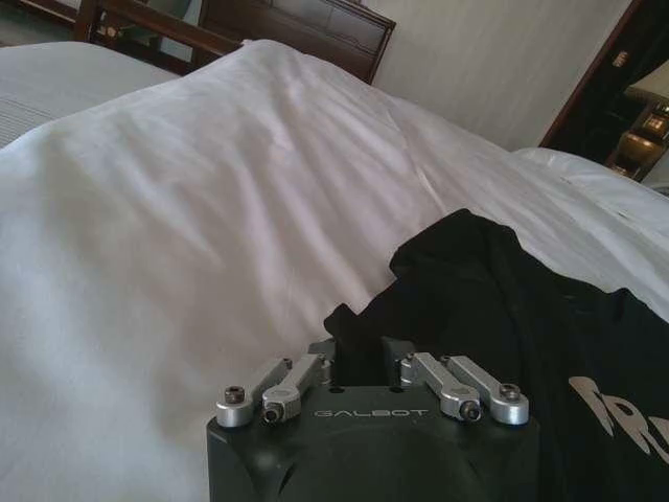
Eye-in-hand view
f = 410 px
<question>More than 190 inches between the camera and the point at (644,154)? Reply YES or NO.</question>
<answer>NO</answer>
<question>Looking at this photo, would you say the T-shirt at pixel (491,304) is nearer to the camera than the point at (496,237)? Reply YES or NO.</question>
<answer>YES</answer>
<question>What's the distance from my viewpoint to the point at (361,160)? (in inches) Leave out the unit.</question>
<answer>21.6</answer>
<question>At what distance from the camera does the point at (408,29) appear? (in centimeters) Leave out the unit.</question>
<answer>299.3</answer>
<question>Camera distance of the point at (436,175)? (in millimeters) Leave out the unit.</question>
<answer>621</answer>
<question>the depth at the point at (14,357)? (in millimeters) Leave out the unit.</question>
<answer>142</answer>
